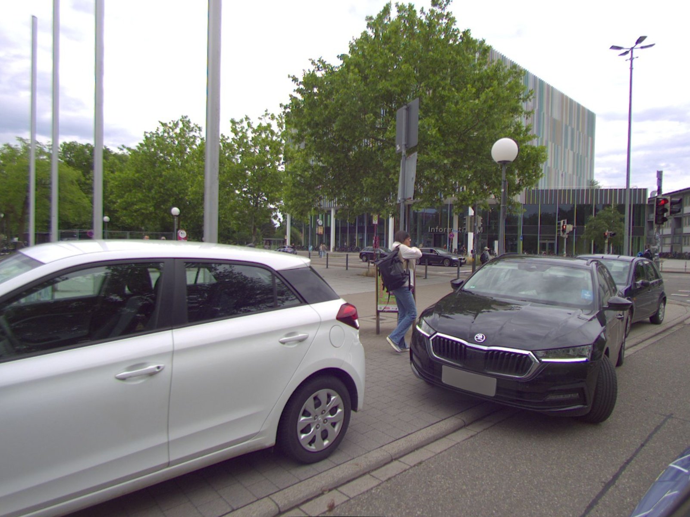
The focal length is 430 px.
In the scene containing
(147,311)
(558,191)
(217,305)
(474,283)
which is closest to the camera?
(147,311)

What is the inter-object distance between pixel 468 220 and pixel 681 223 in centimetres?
7406

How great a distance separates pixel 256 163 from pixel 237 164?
124 centimetres

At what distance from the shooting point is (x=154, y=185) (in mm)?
34833

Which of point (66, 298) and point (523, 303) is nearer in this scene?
point (66, 298)

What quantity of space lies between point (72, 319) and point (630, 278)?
9.07 metres

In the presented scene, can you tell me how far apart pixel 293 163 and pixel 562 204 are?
58962 millimetres

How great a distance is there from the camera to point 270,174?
26.8m

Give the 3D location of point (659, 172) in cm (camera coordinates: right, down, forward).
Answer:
(926, -244, 1272)

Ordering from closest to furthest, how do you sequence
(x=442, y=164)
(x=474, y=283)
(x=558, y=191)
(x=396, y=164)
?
1. (x=474, y=283)
2. (x=396, y=164)
3. (x=442, y=164)
4. (x=558, y=191)

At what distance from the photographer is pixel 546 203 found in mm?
65787

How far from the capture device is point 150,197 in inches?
1434

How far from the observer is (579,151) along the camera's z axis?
8003cm

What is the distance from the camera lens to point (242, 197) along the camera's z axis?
27.9m

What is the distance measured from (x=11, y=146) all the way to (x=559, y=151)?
76.5m

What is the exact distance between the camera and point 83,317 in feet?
10.5

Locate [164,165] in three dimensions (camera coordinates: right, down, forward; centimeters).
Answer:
(-1513, -748, 3550)

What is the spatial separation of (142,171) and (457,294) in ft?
120

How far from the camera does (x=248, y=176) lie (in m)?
27.5

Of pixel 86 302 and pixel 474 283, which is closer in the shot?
pixel 86 302

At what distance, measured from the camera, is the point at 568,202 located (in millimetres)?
65046

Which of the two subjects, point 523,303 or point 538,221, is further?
point 538,221

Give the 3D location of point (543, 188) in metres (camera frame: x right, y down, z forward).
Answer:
(30.36, -10.25, 65.74)
